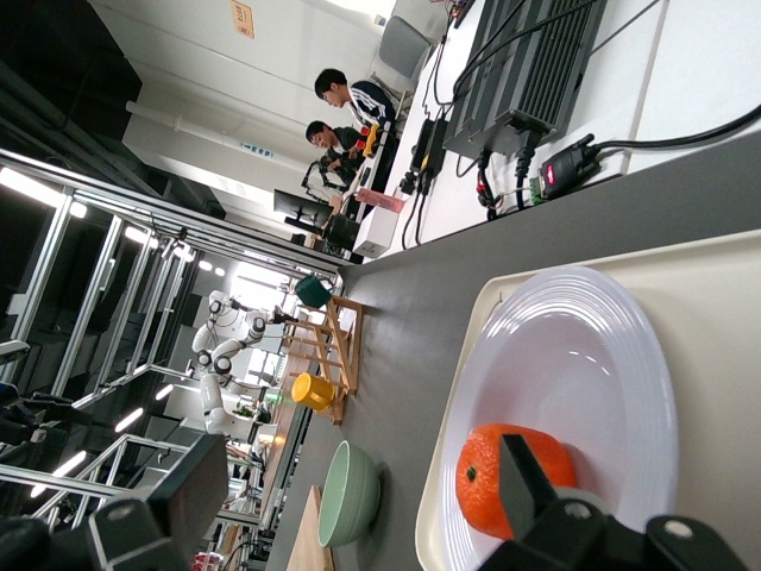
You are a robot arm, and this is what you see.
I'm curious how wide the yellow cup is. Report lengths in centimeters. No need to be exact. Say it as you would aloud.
seven centimetres

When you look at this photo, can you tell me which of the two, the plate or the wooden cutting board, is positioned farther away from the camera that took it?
the wooden cutting board

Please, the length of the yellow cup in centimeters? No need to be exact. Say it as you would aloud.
ten centimetres

